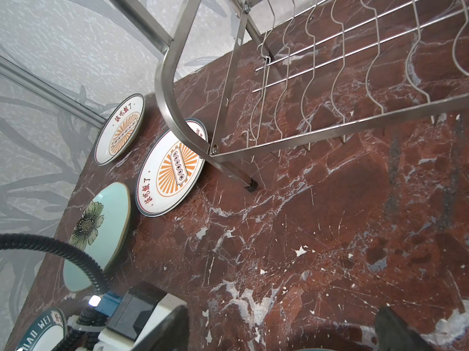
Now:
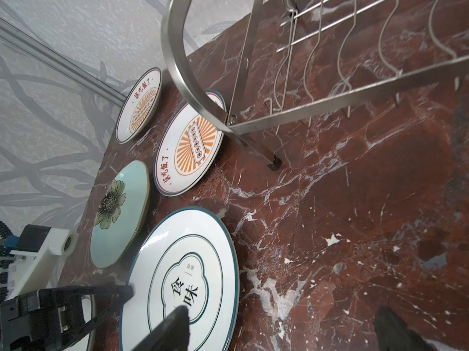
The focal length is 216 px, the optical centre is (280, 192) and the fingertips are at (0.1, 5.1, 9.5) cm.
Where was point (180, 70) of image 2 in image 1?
[168, 107]
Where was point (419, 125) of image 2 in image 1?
[366, 155]
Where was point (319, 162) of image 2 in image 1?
[289, 184]
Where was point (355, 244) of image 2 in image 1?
[319, 253]
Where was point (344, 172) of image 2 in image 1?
[309, 193]
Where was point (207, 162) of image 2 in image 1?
[189, 184]
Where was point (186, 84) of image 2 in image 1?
[173, 118]
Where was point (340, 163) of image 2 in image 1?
[307, 186]
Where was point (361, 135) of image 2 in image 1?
[322, 162]
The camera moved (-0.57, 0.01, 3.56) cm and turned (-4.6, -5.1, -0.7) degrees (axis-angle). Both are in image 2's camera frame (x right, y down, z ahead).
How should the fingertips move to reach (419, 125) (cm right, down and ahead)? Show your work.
Same point in image 1: (366, 155)
Lens distortion: small
Corrected for the turn = (366, 155) rotated by (4.6, 5.1, 0.7) degrees = (392, 136)
Parallax in x = 392 - 419 = -27 px
Pixels from centre = 392 - 280 = 112 px
Depth = (focal length · move right - pixels from centre · move ahead) / parallax = (216 · (-0.57) - 112 · 3.56) / (-27) = (-123.12 - 398.72) / (-27) = -521.84 / (-27) = 19.3 cm
Right of the camera ≈ 12.5 cm
Down from the camera ≈ -5.6 cm
Offset = (right, down, depth) - fingertips = (12.5, -5.6, 19.3) - (0.1, 5.1, 9.5) = (12.4, -10.7, 9.8) cm
Between the fingers? no
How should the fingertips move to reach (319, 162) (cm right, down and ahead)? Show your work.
Same point in image 1: (289, 184)
Lens distortion: small
Corrected for the turn = (289, 184) rotated by (4.6, 5.1, 0.7) degrees = (309, 167)
Parallax in x = 309 - 319 = -10 px
Pixels from centre = 309 - 280 = 29 px
Depth = (focal length · move right - pixels from centre · move ahead) / parallax = (216 · (-0.57) - 29 · 3.56) / (-10) = (-123.12 - 103.24) / (-10) = -226.36 / (-10) = 22.6 cm
Right of the camera ≈ 4.0 cm
Down from the camera ≈ -3.0 cm
Offset = (right, down, depth) - fingertips = (4.0, -3.0, 22.6) - (0.1, 5.1, 9.5) = (3.9, -8.1, 13.1) cm
Between the fingers? no
